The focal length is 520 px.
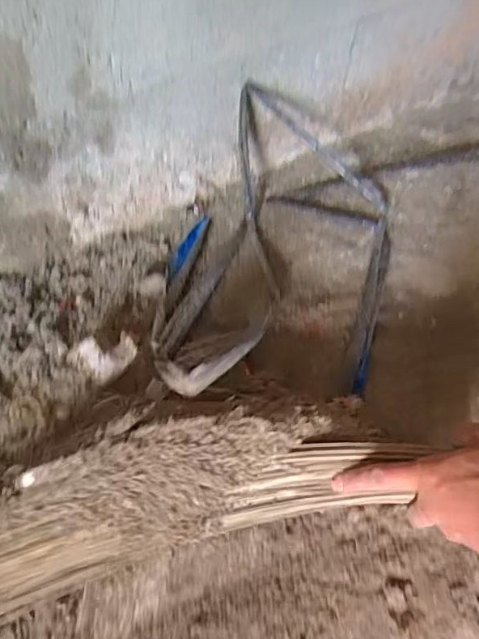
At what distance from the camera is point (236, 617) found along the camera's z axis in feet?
1.336

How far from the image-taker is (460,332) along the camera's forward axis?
22.39 inches

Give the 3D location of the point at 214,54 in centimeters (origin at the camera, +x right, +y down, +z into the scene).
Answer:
(-3.2, -34.2, 65.4)

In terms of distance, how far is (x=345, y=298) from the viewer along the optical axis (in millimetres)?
623

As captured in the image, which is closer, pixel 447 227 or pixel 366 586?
pixel 366 586

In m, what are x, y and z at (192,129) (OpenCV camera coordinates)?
(-0.066, -0.269, 0.721)

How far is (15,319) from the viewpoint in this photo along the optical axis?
65.0 cm

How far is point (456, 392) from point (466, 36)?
0.715 meters

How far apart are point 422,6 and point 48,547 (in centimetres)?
89.2

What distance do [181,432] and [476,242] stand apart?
1.575 feet

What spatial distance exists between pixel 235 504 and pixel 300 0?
2.086 ft

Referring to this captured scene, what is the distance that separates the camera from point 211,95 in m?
0.699

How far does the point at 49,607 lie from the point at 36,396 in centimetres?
21.7

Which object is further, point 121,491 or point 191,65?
point 191,65

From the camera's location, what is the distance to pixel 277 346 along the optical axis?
1.865 ft

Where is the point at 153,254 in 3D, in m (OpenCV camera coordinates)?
(-0.118, -0.090, 0.712)

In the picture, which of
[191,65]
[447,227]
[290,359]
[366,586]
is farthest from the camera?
[447,227]

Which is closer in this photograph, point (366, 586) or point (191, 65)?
point (366, 586)

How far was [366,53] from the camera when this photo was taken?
806 mm

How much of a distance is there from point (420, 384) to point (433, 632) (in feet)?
0.709

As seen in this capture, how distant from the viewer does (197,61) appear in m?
0.646

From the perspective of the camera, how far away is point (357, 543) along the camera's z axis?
424 millimetres

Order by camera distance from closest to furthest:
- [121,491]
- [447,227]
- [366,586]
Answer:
[366,586]
[121,491]
[447,227]
